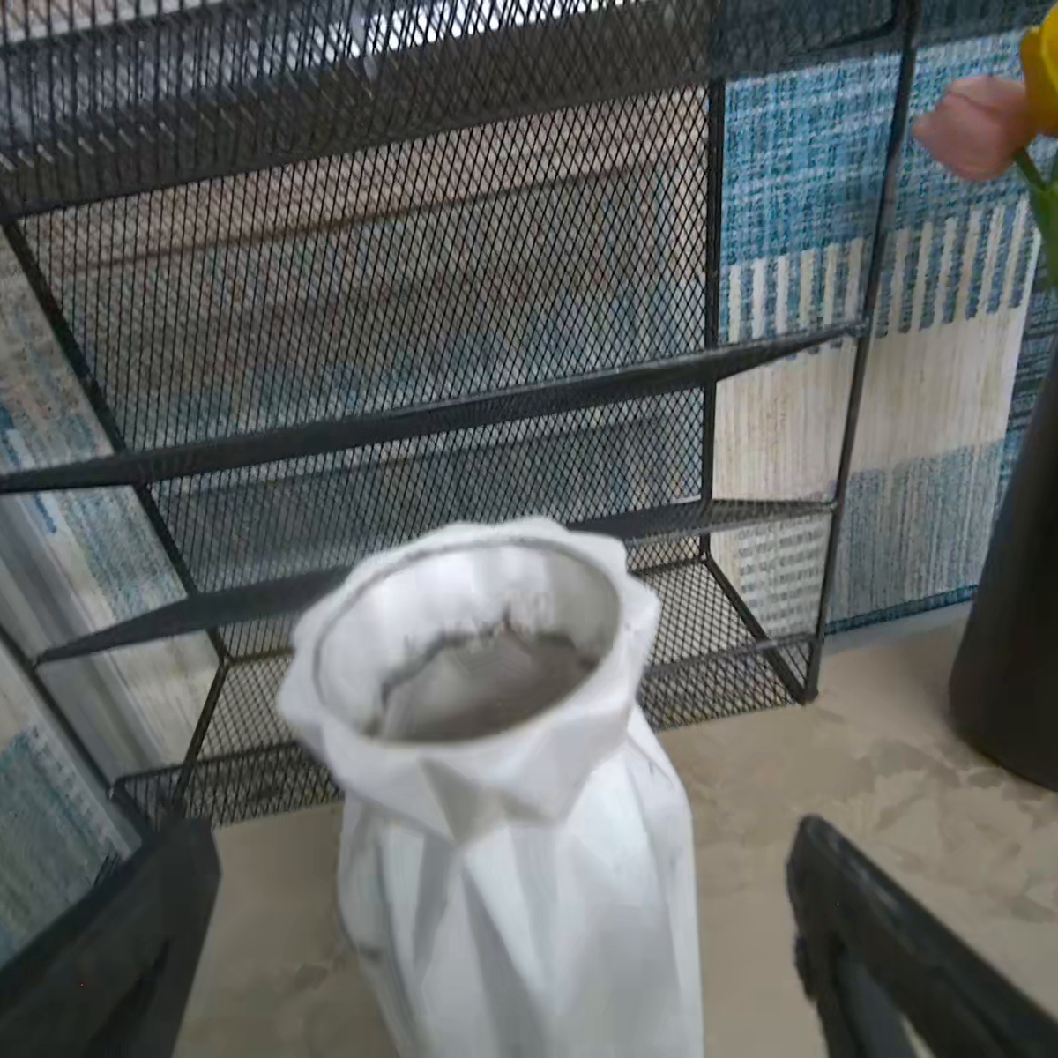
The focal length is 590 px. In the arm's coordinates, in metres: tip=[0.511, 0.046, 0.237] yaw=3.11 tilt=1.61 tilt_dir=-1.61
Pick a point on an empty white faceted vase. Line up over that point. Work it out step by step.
Empty white faceted vase: pixel (508, 914)
Where the gripper would land: (490, 854)
Offset right in the picture ~ 0.001 m
Offset up in the picture ~ -0.002 m
Picture right, in the arm's axes = (cos(yaw), sin(yaw)) = (cos(3.11), sin(3.11)) = (-1.000, 0.032)
Picture up, in the arm's axes = (-sin(yaw), cos(yaw)) = (-0.032, -1.000)
Move = offset right * picture right + offset up * picture up = 0.001 * (-1.000, 0.032) + (-0.002) * (-0.032, -1.000) = (-0.001, 0.002) m
New position = tip + move = (0.511, 0.046) + (-0.001, 0.002) = (0.510, 0.048) m
Length of the move = sqrt((-0.001)**2 + 0.002**2) = 0.002 m
Lined up to begin with (within 0.02 m)? 0.002 < 0.02, so yes
